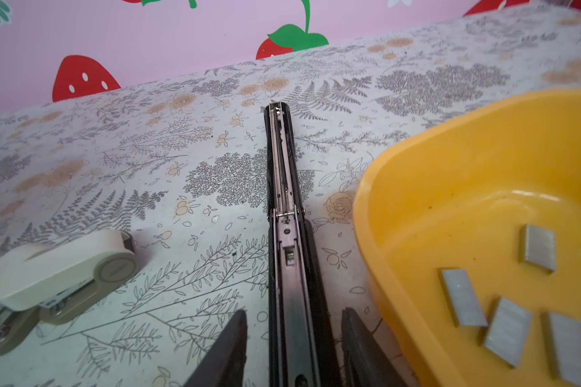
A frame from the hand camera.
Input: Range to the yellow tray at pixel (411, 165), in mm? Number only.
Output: 118
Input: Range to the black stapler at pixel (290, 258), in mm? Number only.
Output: 130
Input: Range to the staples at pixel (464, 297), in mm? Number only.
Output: 117
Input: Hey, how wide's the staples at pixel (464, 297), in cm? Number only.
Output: 1.4
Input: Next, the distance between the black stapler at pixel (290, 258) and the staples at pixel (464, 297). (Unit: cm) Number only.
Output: 9.3
